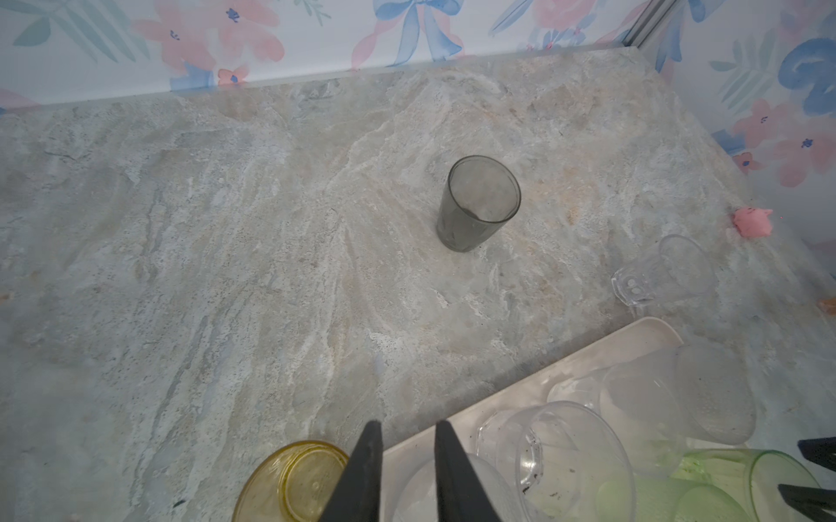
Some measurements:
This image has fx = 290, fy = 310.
Question: How far away from the viewer does the tray at (x=645, y=336) sit?
Answer: 34.2 cm

Question: Estimate the left/right move needed to align the gripper with the tray at (x=645, y=336).
Answer: Right by 27.7 cm

